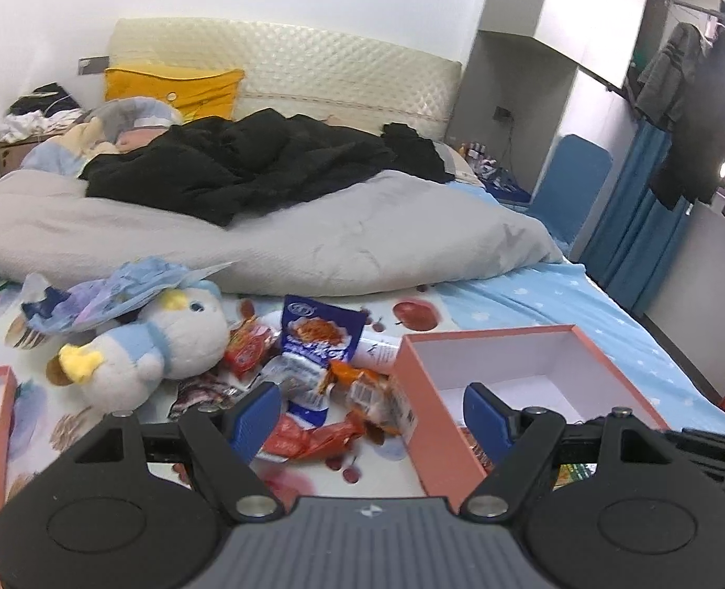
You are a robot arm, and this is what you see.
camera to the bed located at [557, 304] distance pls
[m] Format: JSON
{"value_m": 0.898}

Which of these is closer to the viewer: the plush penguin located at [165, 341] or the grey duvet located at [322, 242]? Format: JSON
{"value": "plush penguin"}

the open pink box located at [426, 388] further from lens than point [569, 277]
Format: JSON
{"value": false}

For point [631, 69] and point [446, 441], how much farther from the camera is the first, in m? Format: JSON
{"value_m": 1.242}

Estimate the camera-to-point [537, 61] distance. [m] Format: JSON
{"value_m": 1.807}

